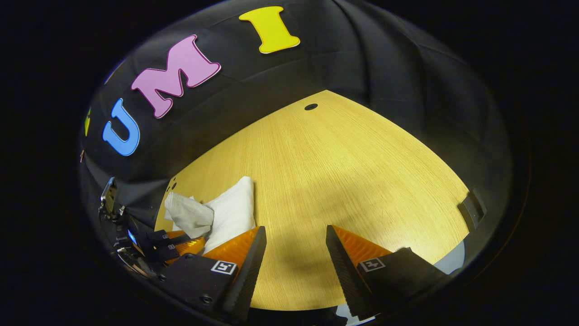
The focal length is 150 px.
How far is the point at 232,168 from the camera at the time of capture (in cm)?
47.8

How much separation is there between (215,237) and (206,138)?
1.904 feet

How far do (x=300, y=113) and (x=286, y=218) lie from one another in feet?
1.471

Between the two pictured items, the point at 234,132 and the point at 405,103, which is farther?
the point at 234,132

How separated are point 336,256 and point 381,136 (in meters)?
0.320

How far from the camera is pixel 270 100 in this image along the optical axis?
60.2 cm

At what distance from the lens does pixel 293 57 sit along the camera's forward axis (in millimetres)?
442

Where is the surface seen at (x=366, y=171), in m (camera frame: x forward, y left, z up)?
(0.257, -0.149, -0.012)

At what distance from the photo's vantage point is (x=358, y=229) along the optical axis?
19.1cm

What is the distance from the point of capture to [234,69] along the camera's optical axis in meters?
0.411

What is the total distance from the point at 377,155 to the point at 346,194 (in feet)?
0.406

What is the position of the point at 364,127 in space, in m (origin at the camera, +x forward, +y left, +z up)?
(0.341, -0.199, 0.118)

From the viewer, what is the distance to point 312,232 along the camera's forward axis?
0.731ft

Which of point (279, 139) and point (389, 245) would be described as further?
point (279, 139)

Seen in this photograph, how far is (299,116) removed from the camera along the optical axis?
0.521 meters

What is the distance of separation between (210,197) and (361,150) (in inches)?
18.76

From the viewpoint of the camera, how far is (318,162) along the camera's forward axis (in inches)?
12.94

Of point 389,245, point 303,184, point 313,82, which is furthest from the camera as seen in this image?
point 313,82

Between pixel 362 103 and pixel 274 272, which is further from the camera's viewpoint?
pixel 362 103

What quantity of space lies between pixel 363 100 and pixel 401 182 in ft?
1.893

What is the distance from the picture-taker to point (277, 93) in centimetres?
57.9

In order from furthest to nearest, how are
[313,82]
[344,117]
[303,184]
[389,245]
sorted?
1. [313,82]
2. [344,117]
3. [303,184]
4. [389,245]

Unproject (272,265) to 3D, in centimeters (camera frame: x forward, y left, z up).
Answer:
(20.0, 3.1, -19.8)
